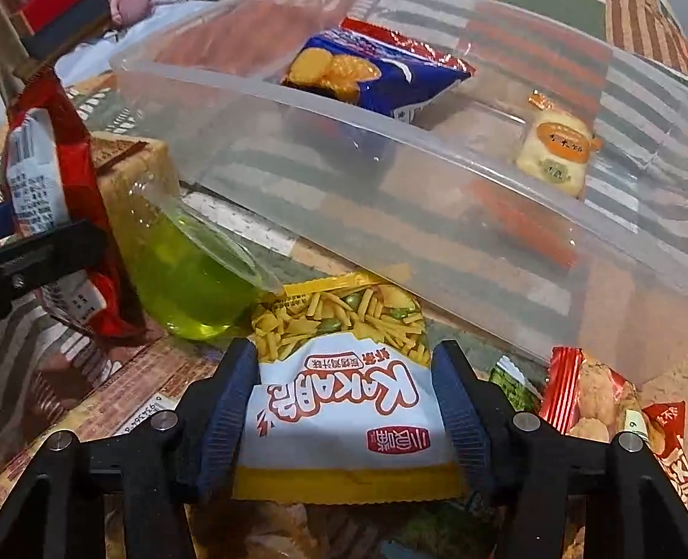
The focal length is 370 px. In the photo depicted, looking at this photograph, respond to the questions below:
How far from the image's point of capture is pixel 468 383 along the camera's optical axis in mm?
92

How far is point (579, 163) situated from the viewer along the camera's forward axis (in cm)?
14.5

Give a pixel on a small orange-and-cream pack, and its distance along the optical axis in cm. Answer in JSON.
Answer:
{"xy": [556, 146], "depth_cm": 15.0}

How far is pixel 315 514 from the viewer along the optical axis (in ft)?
0.341

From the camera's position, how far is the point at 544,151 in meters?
0.149

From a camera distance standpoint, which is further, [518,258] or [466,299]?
[466,299]

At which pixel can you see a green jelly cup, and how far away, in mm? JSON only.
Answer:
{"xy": [189, 273], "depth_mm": 123}

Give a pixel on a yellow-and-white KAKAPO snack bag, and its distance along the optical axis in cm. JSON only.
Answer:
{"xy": [340, 377], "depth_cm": 11.0}

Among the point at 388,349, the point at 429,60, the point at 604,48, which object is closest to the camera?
the point at 388,349

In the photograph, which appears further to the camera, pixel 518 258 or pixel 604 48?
pixel 604 48

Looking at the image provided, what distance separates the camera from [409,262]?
0.428ft

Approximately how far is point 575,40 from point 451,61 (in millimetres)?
145

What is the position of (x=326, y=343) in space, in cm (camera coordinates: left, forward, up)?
(0.6, 12.0, -2.1)

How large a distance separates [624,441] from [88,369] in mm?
189

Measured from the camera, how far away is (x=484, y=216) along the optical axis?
0.307 feet

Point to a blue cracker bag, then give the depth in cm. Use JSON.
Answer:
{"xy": [371, 77], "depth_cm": 15.0}

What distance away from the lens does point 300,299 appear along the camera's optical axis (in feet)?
0.454

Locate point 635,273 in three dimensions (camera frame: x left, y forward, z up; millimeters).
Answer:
(-74, 74, 0)

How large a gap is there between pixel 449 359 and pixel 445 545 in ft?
0.188

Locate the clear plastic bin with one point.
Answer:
(474, 243)

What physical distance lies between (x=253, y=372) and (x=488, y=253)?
79 millimetres

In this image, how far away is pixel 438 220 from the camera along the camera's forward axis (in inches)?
4.12
